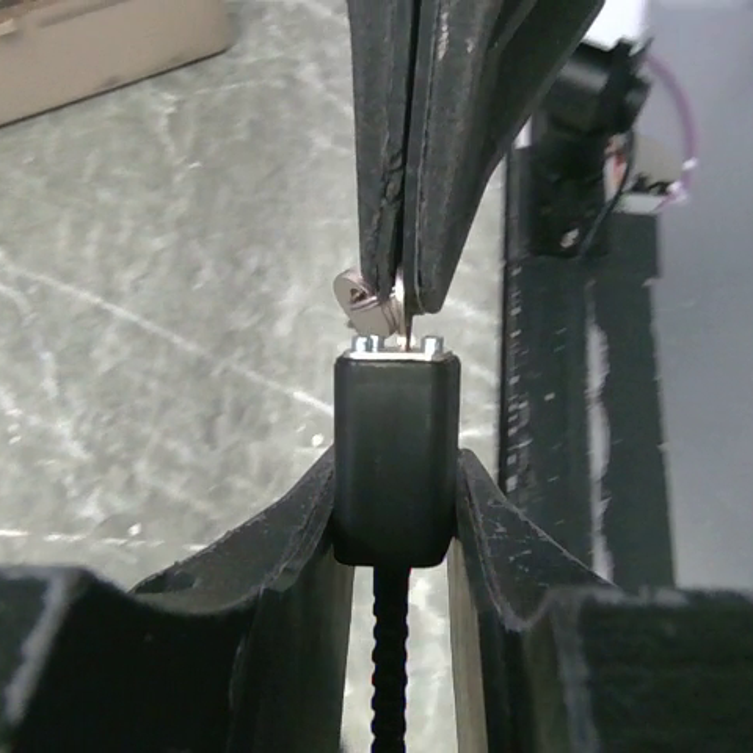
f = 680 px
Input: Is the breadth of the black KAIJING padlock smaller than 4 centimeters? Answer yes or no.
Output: yes
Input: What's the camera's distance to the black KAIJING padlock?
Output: The picture puts the black KAIJING padlock at a depth of 9.8 centimeters.
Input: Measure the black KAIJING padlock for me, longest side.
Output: Taking its longest dimension, the black KAIJING padlock measures about 3.2 centimeters.
